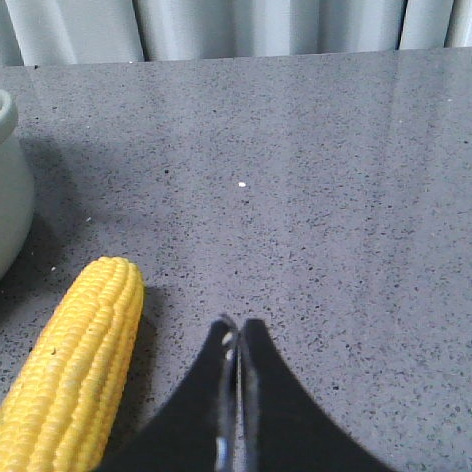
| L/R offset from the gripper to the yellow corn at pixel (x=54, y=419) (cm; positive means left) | 7 |
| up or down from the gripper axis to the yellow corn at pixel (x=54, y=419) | down |
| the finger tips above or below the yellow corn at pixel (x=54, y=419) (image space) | above |
